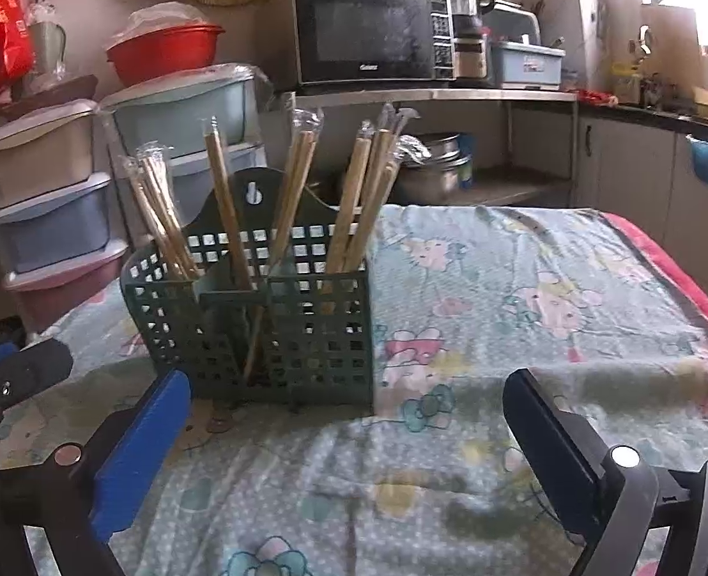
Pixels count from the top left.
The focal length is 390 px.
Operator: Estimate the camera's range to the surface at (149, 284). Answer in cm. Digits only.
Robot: 24.1
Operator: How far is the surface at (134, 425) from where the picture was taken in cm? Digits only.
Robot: 7.7
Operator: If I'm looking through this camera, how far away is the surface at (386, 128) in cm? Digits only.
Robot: 19.9
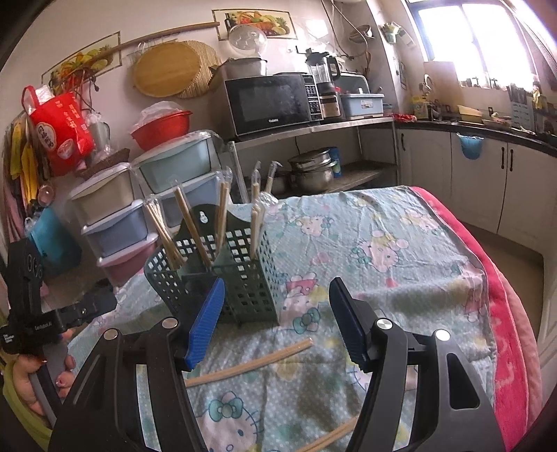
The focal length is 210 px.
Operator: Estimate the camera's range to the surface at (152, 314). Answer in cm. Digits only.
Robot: 31.1
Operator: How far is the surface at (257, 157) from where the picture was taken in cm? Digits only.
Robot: 123.6
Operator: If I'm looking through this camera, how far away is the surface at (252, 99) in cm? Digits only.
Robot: 78.0
